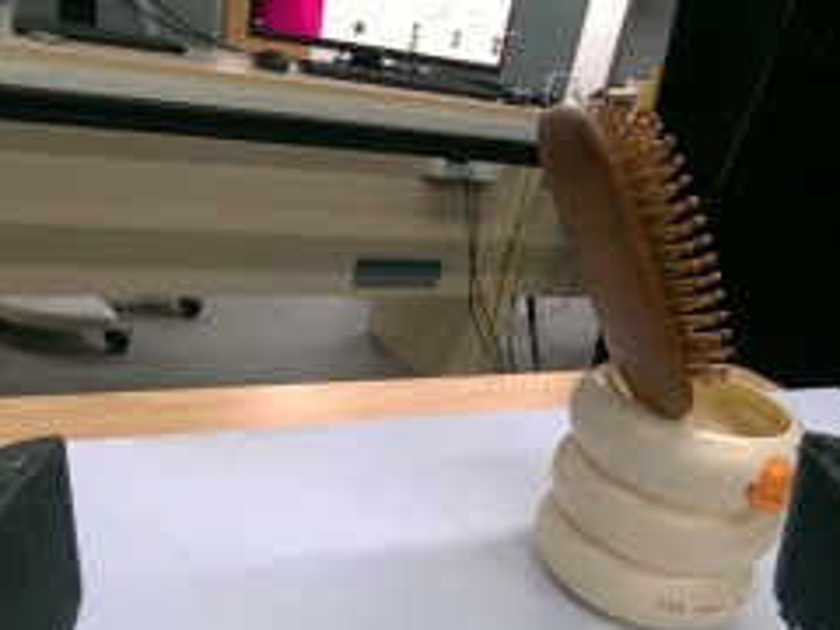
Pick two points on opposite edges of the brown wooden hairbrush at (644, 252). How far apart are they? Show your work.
Real size ≈ 11.2 cm
Endpoints: (591, 105), (692, 385)
Apparent size = √((692 − 591)² + (385 − 105)²) = 298 px
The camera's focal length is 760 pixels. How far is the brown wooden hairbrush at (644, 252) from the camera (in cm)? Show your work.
Distance from the camera = focal length × real size / apparent size = 760 × 11.2 / 298 = 28.6 cm
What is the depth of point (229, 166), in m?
1.406
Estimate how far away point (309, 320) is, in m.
2.354
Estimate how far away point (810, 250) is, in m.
1.488
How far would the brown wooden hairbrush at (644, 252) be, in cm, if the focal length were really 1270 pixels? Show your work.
Distance from the camera = focal length × real size / apparent size = 1270 × 11.2 / 298 = 47.7 cm
